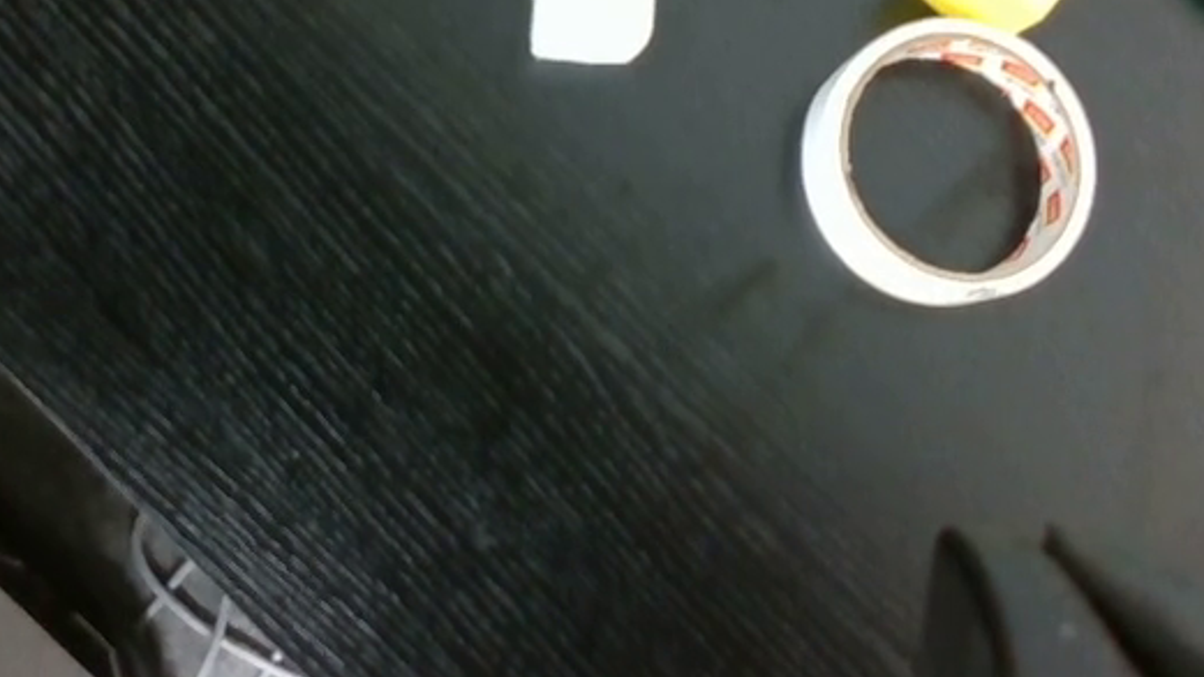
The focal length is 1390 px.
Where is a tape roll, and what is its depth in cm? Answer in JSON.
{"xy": [948, 158], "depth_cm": 46.8}
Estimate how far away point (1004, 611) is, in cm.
9.6
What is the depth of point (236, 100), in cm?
42.9
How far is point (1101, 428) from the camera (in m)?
0.464
